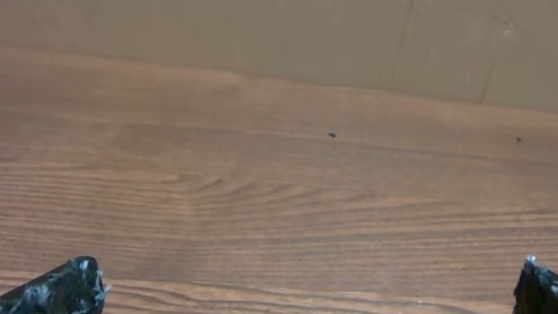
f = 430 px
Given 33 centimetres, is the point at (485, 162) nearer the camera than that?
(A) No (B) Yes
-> (A) No
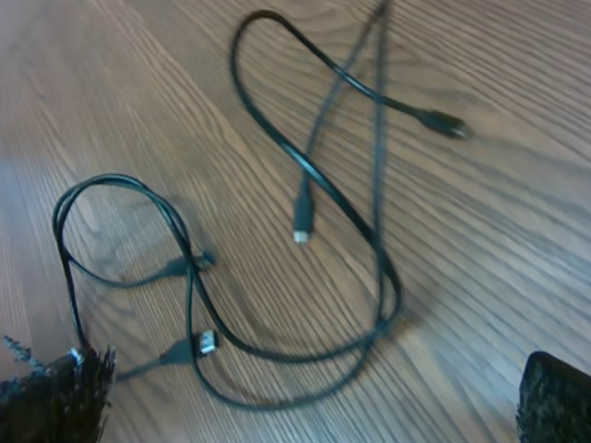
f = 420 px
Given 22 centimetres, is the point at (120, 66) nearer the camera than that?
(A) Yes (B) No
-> (B) No
